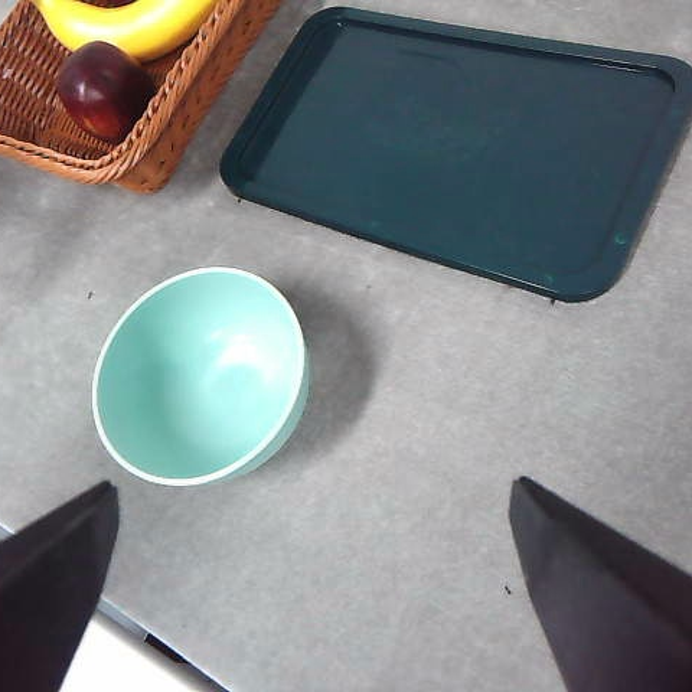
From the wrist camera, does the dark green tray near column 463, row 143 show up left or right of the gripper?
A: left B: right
B

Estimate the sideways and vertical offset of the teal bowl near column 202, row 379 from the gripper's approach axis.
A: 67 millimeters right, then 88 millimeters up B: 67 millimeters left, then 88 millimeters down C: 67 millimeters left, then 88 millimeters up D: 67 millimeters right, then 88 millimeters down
B

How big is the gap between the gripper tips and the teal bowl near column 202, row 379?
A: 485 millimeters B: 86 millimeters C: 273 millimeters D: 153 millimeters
C

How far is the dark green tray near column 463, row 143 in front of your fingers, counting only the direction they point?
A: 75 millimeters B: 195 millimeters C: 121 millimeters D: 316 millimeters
D

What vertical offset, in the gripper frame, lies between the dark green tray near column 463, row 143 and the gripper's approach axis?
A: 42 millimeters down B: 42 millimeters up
B

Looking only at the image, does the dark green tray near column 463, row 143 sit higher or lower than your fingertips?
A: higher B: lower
A

